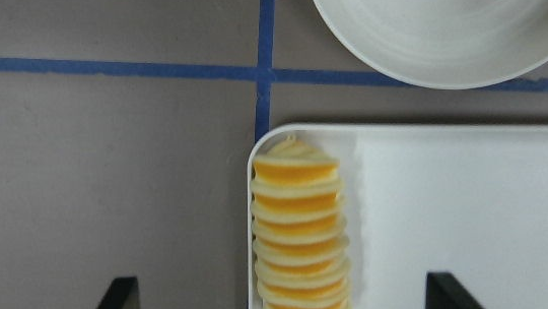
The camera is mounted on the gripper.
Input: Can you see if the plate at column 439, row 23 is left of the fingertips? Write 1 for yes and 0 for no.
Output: 0
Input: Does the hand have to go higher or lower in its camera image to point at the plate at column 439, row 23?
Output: up
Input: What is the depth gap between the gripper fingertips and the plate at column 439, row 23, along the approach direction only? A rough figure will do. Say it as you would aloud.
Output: six inches
